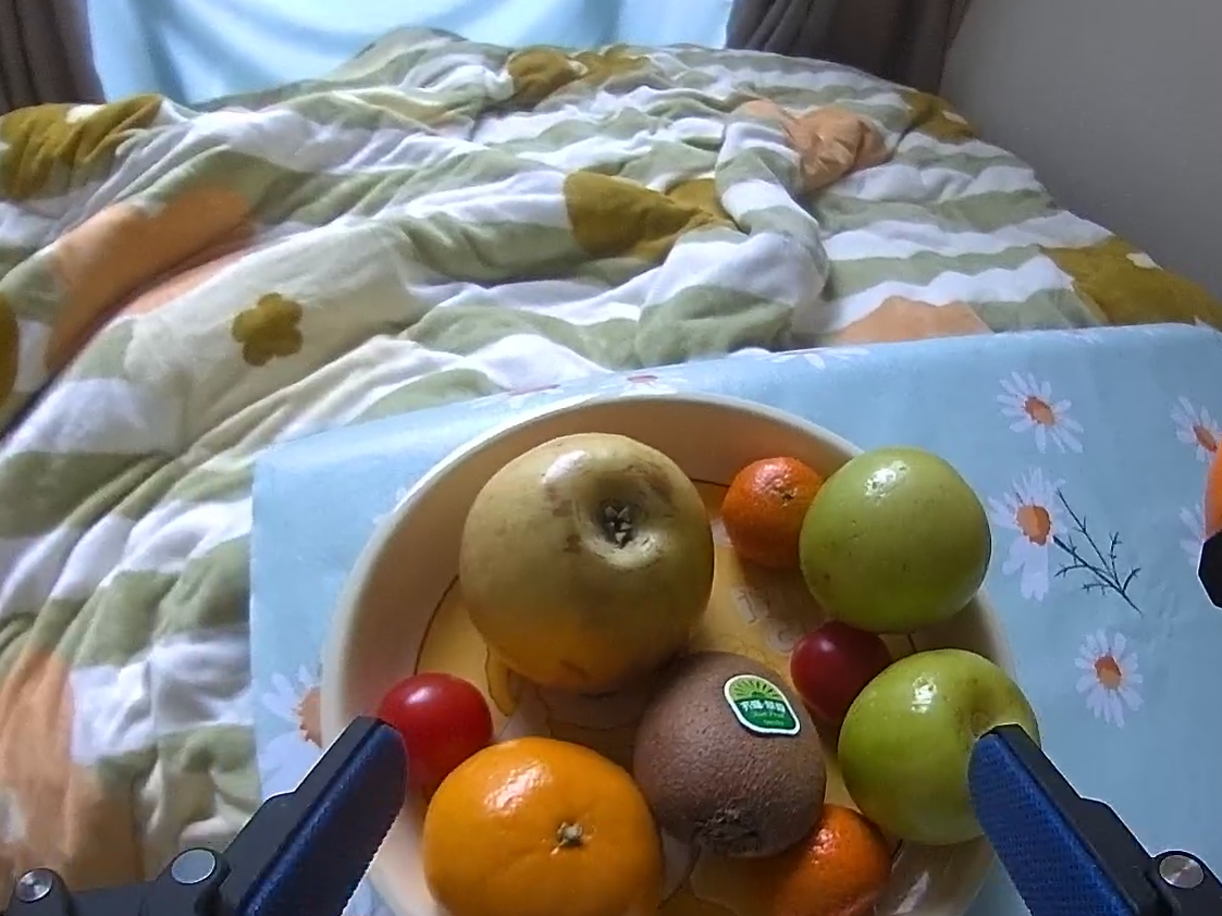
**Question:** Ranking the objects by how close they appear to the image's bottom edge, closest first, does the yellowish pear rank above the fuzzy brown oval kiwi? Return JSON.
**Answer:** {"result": "no"}

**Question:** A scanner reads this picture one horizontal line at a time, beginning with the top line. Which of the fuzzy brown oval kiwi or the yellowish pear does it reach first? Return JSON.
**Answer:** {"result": "the yellowish pear"}

